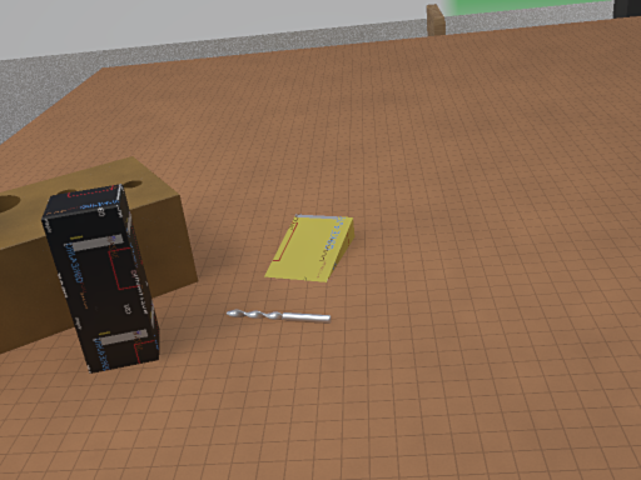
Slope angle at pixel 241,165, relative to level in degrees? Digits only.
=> 0
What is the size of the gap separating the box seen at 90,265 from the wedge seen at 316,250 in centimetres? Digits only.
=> 7.4
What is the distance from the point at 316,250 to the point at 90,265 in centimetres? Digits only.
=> 15.0
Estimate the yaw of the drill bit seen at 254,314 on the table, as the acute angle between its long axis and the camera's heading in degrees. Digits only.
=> 72
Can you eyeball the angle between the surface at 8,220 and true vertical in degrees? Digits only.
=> 90
